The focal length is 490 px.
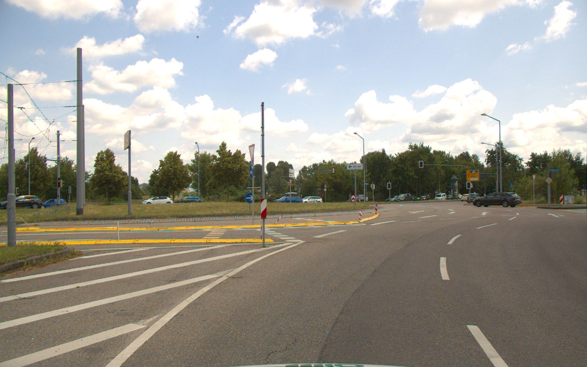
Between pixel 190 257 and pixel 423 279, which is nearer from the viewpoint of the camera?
pixel 423 279

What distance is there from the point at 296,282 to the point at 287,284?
0.31m

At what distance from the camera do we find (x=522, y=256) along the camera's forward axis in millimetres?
11708

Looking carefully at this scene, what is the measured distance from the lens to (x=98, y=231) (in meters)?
17.8

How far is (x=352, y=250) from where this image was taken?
1279 centimetres

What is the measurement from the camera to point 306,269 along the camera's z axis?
970cm

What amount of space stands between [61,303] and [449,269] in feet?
22.8

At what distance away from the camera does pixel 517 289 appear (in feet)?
26.1

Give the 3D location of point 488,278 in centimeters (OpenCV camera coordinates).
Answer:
(340, 167, 883)

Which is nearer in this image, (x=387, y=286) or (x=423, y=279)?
(x=387, y=286)

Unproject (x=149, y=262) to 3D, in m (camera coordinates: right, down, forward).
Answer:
(-3.15, 1.64, 10.40)

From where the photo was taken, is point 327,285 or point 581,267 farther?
point 581,267

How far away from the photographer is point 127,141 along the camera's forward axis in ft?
79.7

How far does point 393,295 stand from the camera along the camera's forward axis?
24.4 ft

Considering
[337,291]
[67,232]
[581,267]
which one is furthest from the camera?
[67,232]

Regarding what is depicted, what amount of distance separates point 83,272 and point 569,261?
10194 millimetres

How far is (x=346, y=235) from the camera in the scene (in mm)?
16681

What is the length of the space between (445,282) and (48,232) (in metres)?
14.8

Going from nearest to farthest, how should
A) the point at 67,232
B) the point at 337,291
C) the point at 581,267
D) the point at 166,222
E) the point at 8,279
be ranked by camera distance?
1. the point at 337,291
2. the point at 8,279
3. the point at 581,267
4. the point at 67,232
5. the point at 166,222

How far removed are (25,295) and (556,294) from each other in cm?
791

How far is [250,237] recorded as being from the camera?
51.9 feet

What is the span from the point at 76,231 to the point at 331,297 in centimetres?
1365

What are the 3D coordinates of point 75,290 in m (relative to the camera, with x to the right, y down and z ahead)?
(-3.39, 1.59, 7.51)
